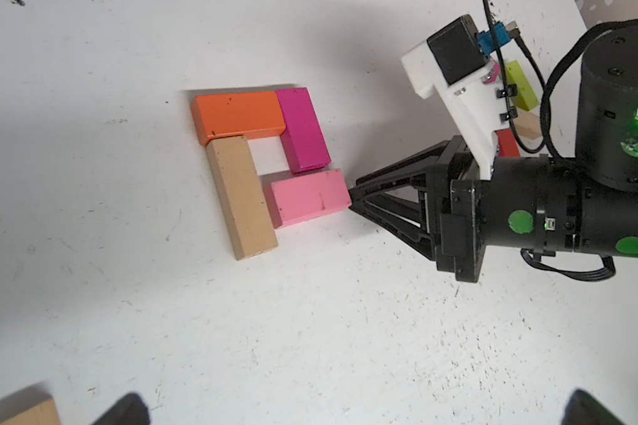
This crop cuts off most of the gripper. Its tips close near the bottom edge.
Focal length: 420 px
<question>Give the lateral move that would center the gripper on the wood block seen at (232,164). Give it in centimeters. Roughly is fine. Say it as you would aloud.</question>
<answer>Left by eight centimetres.</answer>
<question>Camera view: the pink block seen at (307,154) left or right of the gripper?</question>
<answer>Left.</answer>
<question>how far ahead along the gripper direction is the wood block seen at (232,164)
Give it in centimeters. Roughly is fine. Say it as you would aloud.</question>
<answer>Nineteen centimetres.</answer>
